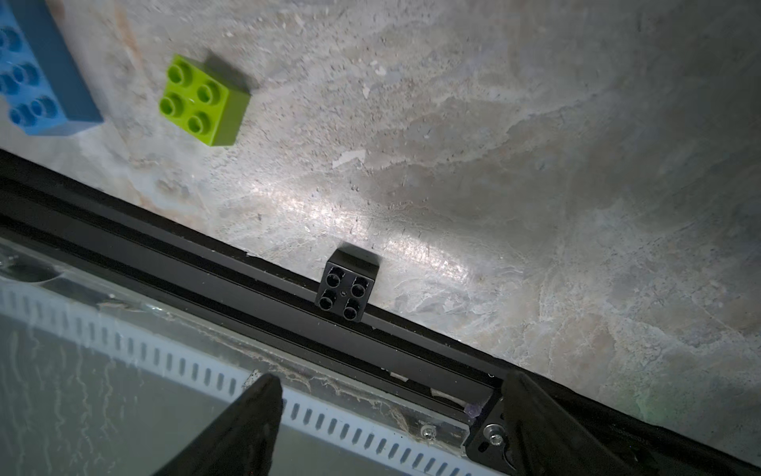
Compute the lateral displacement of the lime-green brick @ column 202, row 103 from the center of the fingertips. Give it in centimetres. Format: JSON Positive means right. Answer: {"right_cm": -10.3}
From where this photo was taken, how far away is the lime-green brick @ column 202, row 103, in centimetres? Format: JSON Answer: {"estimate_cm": 14.5}
